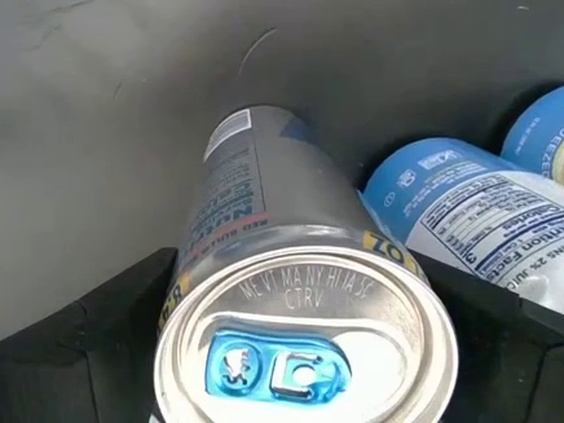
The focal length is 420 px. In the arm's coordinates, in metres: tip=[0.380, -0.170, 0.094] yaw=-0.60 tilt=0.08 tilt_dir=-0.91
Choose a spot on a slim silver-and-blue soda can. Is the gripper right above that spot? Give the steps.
Slim silver-and-blue soda can: pixel (252, 203)
Going straight down, the gripper lands at: (281, 267)
Gap right in the image: about -0.009 m
Gap up in the image: about 0.028 m
Image right, in the arm's axes = (cos(yaw), sin(yaw)) = (cos(-0.60), sin(-0.60)) = (0.825, -0.565)
Image up, in the arm's axes = (-sin(yaw), cos(yaw)) = (0.565, 0.825)
Move = gap right * image right + gap up * image up = -0.009 * (0.825, -0.565) + 0.028 * (0.565, 0.825) = (0.008, 0.028) m
New position = tip + move = (0.380, -0.170) + (0.008, 0.028) = (0.388, -0.142) m
Length of the move = sqrt(0.008^2 + 0.028^2) = 0.029 m
Lined up (within 0.02 m)? 0.029 >= 0.02, so no
